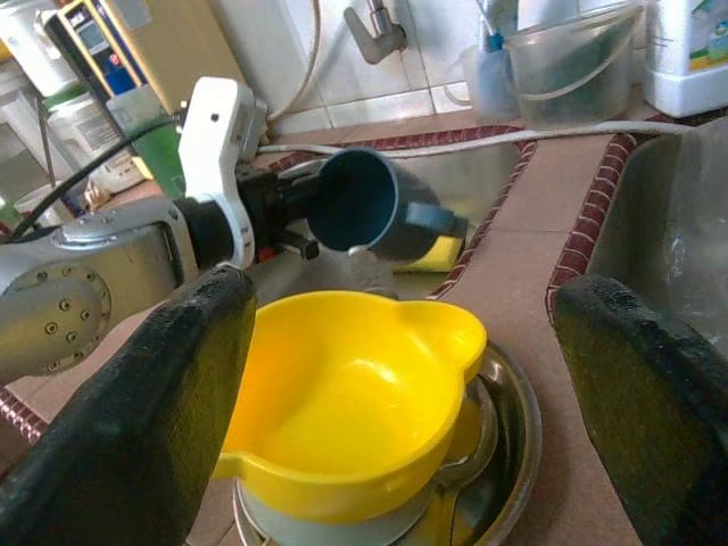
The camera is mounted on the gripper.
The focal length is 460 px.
Which has the larger distance to the camera, the point at (x=703, y=524) or the point at (x=14, y=94)? Tell me briefly.

The point at (x=14, y=94) is further away.

What's farther from the viewpoint: the point at (x=298, y=239) or the point at (x=370, y=498)? Tell me briefly.

The point at (x=298, y=239) is the farther one.

The point at (x=366, y=311) and the point at (x=655, y=214): which one is nearer to the camera? Tell me briefly.

The nearer one is the point at (x=366, y=311).

I'd like to know the distance between the point at (x=298, y=239) and the point at (x=366, y=311). I need it in centimeters. No need to be exact. Tell me briefly.

Around 11 cm.

Quick one: depth of the point at (x=590, y=204)? I need it in centimeters. No need to be exact. Tell me briefly.

Its depth is about 34 cm.

